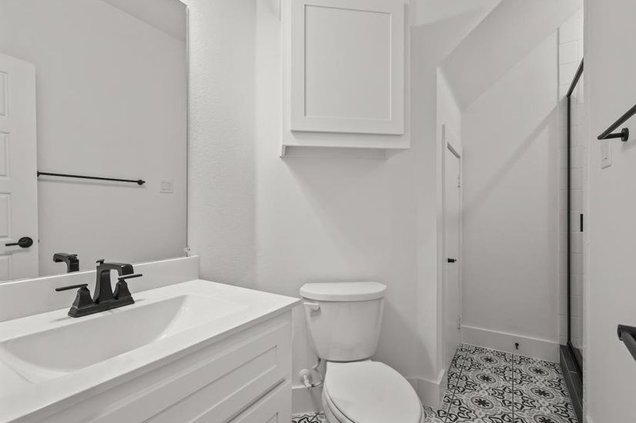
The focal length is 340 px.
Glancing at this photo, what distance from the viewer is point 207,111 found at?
5.19 ft

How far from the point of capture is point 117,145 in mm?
1207

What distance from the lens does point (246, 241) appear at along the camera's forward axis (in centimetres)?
174

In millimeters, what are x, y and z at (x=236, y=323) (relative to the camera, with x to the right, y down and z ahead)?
(-217, 300, 928)

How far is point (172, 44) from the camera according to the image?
55.7 inches

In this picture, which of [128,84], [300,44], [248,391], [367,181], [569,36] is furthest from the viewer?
[569,36]

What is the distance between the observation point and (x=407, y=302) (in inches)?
76.0

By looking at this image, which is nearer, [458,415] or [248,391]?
[248,391]

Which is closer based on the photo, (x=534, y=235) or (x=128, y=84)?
(x=128, y=84)

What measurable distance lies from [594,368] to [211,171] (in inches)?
70.5

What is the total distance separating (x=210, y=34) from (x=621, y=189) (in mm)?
1704

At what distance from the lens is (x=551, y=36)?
249cm

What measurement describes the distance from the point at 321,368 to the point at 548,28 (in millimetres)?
2303

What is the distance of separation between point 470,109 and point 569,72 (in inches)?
27.3

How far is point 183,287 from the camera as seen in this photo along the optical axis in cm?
135

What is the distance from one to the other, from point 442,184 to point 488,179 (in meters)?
0.94

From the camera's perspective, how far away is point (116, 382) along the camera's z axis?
25.8 inches

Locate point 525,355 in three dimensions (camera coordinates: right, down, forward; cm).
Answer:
(158, 109, 261)

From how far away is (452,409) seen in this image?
1921 mm

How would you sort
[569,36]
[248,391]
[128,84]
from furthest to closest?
[569,36]
[128,84]
[248,391]

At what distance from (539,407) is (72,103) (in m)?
2.64

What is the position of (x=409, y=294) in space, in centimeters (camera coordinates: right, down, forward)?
(52, 47, 193)

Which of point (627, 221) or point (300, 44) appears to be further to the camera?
point (300, 44)
